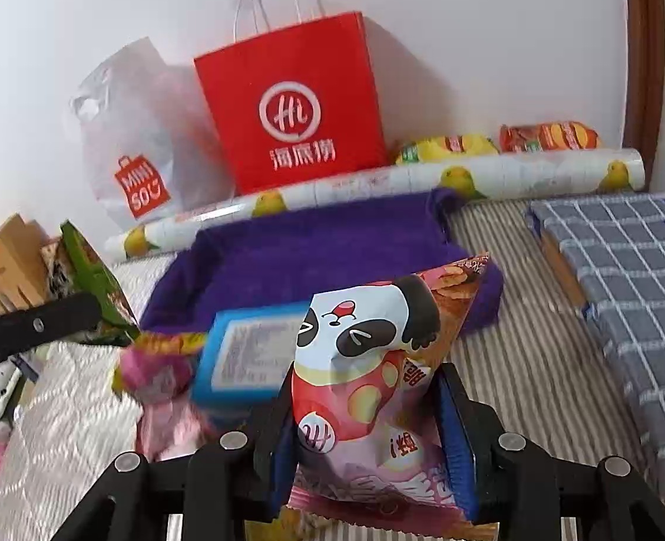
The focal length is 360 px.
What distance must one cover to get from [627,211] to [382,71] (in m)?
0.405

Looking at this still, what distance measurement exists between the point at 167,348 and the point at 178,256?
0.195 m

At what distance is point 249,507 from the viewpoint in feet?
0.202

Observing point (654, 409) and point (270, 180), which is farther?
point (270, 180)

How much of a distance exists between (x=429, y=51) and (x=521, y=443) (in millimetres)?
562

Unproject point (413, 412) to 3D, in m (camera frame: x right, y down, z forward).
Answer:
(0.022, 0.039, 0.093)

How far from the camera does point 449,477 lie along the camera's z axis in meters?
0.079

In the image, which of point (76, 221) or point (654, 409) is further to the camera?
point (76, 221)

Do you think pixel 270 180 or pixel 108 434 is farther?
pixel 270 180

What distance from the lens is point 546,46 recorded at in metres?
0.424

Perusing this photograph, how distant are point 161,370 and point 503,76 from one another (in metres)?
0.601

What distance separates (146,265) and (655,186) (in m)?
0.910

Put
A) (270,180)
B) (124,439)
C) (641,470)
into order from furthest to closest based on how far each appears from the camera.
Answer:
1. (270,180)
2. (124,439)
3. (641,470)

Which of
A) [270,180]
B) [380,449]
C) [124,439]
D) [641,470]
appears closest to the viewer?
[380,449]

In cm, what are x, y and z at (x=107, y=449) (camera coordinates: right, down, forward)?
(-22.8, 17.1, 27.6)

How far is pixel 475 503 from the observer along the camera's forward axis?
0.057 meters

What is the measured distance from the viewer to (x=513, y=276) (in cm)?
33.5

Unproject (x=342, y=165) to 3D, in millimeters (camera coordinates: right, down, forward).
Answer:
(12, -146, 493)

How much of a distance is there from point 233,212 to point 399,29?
0.367 meters

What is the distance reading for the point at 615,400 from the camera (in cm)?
19.8

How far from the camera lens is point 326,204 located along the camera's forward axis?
466 mm

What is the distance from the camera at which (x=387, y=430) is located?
0.085 metres

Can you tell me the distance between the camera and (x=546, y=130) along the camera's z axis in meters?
0.468
